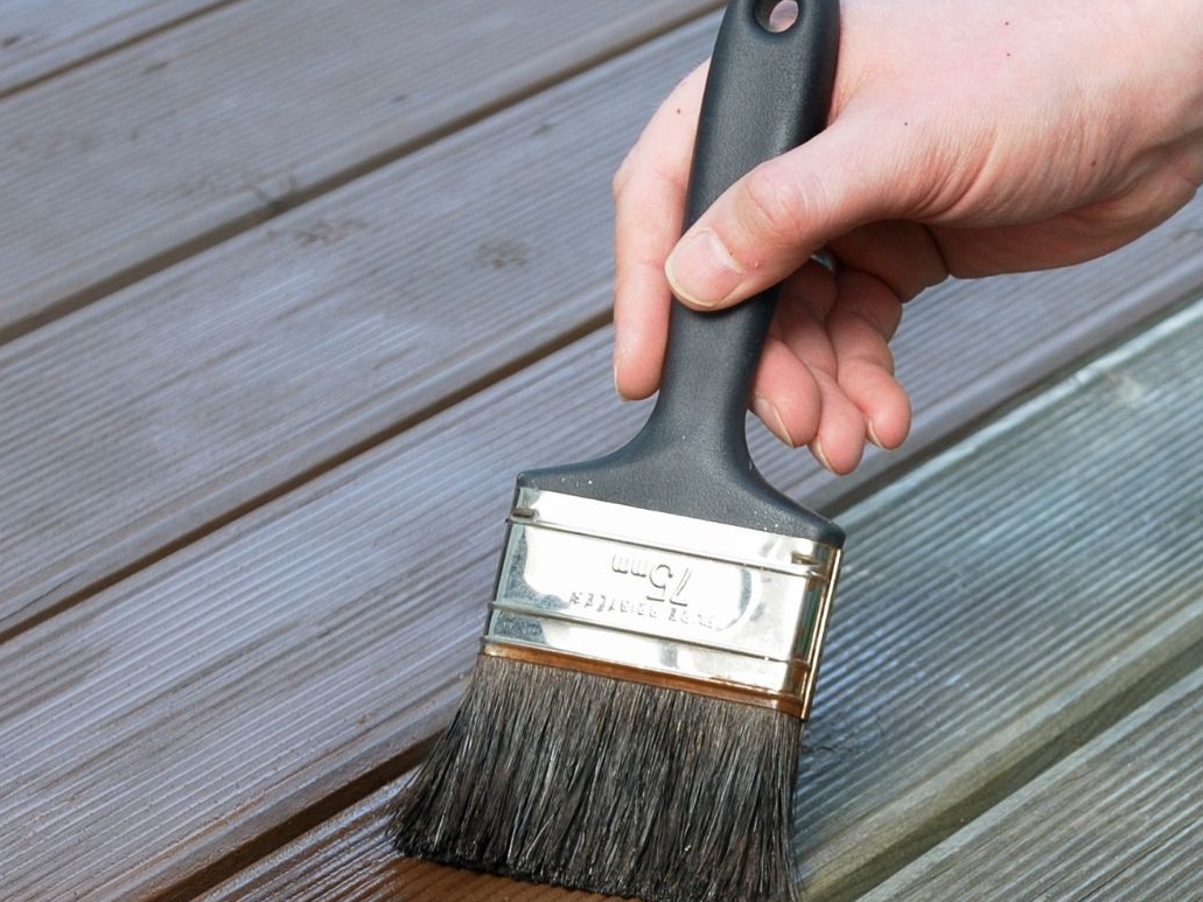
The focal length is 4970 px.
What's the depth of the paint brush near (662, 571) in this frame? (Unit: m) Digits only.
1.117
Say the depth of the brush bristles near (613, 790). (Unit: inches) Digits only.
44.3
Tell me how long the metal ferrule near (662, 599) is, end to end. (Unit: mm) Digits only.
73
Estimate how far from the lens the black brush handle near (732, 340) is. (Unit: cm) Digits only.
112.5
